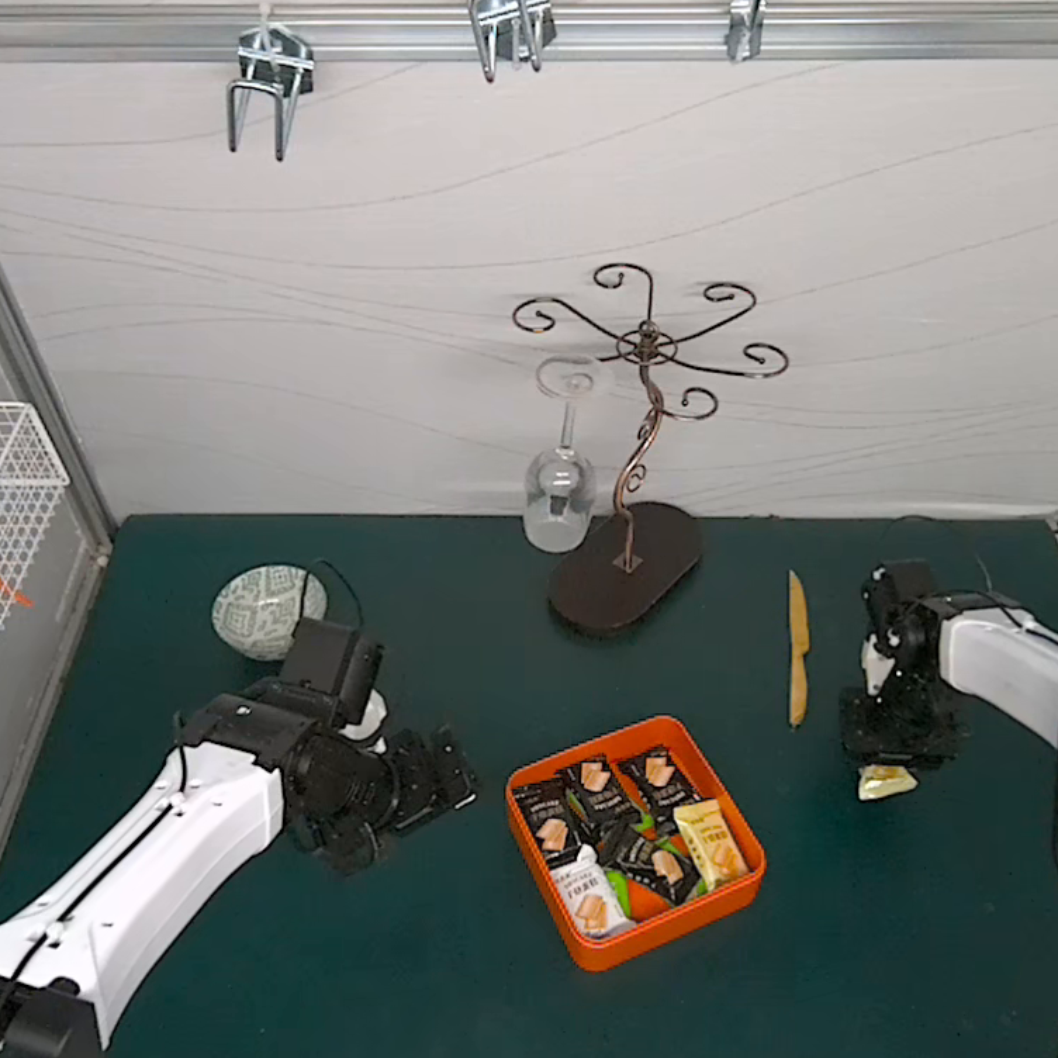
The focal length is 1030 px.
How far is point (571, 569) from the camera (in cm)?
117.5
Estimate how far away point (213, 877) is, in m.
0.55
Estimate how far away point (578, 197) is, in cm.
95.4
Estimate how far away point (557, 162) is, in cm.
94.1
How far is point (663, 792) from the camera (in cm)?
97.1
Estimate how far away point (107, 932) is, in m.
0.47
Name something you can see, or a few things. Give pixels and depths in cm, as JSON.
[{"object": "dark metal cup stand", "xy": [636, 552], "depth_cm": 116.6}, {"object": "clear wine glass", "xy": [562, 491], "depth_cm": 97.2}, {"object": "metal loop hook", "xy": [517, 13], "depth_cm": 78.7}, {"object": "small metal hook", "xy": [743, 35], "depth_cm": 79.4}, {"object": "yellow plastic knife", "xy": [799, 618], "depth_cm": 114.4}, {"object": "metal double hook", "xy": [273, 56], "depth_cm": 79.9}]
